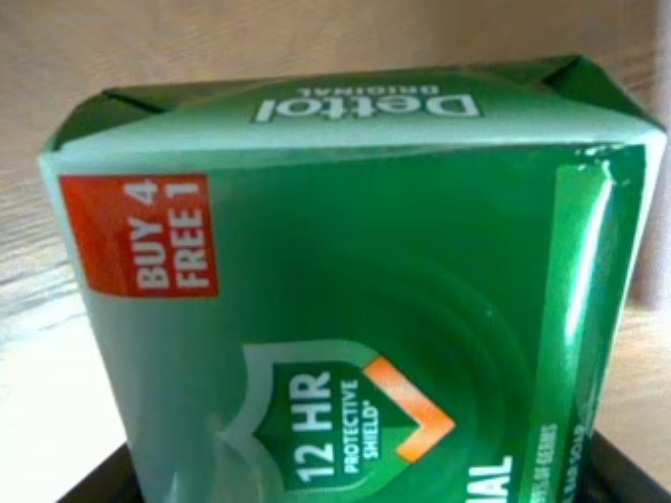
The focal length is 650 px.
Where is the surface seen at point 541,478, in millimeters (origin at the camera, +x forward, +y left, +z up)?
(68, -22, -24)

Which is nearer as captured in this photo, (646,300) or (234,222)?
(234,222)

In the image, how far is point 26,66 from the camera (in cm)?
18.0

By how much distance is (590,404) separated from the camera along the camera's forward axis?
2.56 inches

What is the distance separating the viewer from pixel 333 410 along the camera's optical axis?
64 mm

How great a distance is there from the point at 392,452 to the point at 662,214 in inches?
6.87

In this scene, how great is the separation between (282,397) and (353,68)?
13.5cm

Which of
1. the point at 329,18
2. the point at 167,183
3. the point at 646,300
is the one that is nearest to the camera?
the point at 167,183

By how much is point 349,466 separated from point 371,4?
137 mm

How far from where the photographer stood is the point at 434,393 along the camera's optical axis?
0.06 metres

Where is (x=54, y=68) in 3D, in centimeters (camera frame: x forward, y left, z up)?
(18.1, 7.8, 5.1)

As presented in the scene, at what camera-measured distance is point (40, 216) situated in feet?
0.68

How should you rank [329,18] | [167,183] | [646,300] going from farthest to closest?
[646,300]
[329,18]
[167,183]

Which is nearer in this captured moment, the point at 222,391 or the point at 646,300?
the point at 222,391

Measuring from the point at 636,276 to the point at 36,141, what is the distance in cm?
19.9

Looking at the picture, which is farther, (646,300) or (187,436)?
(646,300)

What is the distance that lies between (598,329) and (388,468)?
0.084 feet

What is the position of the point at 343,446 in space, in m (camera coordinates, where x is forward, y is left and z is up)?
(0.066, -0.001, -0.020)

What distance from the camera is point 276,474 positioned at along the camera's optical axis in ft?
0.22

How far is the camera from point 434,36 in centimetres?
17.5

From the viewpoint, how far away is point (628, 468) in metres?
0.07

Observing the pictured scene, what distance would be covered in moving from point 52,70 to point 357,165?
0.16 m

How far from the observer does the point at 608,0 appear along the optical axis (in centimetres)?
17.0
